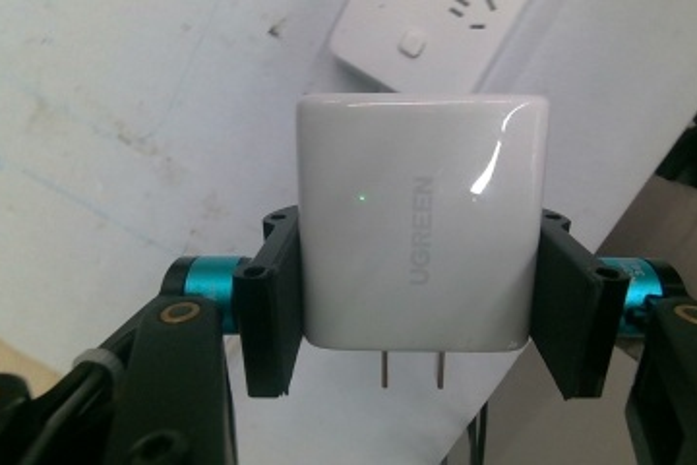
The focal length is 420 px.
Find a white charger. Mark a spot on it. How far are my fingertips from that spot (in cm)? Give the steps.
Where the fingertips would meet: pixel (412, 256), depth ≈ 11.2 cm
White charger: pixel (421, 163), depth ≈ 8.4 cm
Ahead = object depth - fingertip depth = 8.4 - 11.2 = -2.8 cm
Right of the fingertips ≈ -0.1 cm
Down from the fingertips ≈ -2.0 cm
Total distance = sqrt(ahead^2 + right^2 + down^2) = sqrt((-2.8)^2 + (-0.1)^2 + (-2.0)^2) = 3.4 cm
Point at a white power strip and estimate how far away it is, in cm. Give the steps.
Pixel: (421, 43)
Edges: (332, 46), (498, 46)
Size in the image = 498 - 332 = 166 px
Actual size ≈ 9.4 cm
Depth = focal length * actual size / size in the image = 420 * 9.4 / 166 = 23.8 cm
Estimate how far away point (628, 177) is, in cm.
27.0
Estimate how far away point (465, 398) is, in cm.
30.4
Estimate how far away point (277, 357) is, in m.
0.078
